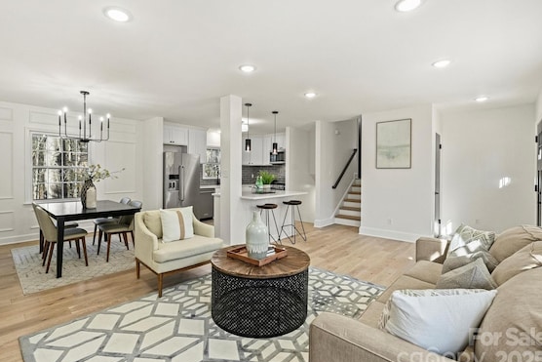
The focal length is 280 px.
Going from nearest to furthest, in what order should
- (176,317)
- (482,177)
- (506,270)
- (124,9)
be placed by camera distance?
(506,270)
(124,9)
(176,317)
(482,177)

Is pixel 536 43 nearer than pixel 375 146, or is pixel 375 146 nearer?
pixel 536 43

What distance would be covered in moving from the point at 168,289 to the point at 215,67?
249 centimetres

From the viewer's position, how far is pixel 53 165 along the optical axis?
17.1 ft

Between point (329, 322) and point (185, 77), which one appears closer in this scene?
point (329, 322)

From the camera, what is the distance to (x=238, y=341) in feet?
6.91

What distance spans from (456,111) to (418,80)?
2.62 meters

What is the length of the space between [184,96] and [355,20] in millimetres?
2918

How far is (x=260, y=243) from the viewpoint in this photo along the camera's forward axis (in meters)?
2.33

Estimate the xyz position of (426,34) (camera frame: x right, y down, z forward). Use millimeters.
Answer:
(1330, -1259, 2486)

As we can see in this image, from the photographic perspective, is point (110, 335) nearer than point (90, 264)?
Yes

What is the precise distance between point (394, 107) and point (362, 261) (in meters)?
2.94

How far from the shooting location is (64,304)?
2.61m

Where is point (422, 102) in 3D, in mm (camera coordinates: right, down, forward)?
(2572, -1334, 4946)

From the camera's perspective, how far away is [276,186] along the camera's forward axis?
823 centimetres

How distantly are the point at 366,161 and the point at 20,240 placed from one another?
261 inches

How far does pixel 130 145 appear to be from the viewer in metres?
6.19

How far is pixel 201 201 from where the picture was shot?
697 centimetres

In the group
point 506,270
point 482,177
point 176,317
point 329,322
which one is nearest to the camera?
point 329,322

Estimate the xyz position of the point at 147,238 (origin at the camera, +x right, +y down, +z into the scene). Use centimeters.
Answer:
(-132, 61, 297)

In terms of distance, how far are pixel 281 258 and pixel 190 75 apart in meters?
2.44

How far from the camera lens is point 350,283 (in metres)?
3.25

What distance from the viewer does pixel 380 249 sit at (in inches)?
188
